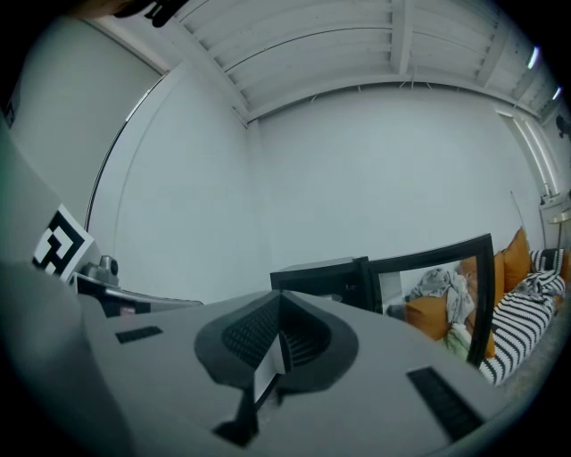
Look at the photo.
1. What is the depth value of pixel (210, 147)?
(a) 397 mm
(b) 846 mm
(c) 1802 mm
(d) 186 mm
b
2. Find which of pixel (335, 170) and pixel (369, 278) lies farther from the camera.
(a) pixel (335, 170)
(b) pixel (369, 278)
a
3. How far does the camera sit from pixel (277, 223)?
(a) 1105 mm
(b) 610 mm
a
